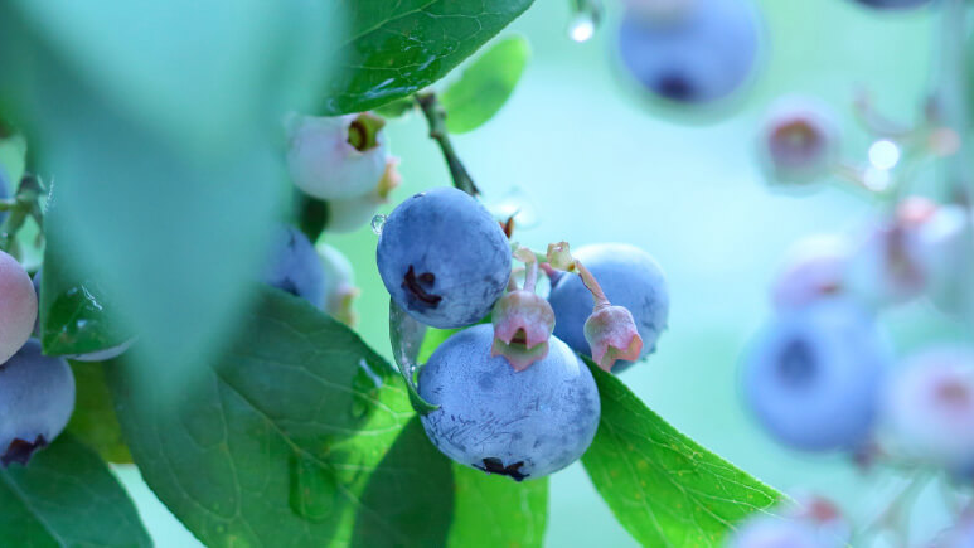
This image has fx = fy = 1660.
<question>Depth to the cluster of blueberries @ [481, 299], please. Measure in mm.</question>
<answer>134</answer>
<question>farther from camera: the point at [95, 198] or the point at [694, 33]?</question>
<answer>point at [694, 33]</answer>
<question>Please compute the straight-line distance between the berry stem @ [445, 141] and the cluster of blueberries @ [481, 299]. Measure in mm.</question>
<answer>21</answer>
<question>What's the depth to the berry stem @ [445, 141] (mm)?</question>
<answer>149</answer>
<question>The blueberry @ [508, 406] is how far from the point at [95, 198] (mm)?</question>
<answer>66</answer>
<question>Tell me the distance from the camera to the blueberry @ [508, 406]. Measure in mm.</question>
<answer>133</answer>
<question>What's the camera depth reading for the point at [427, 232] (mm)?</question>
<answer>133</answer>
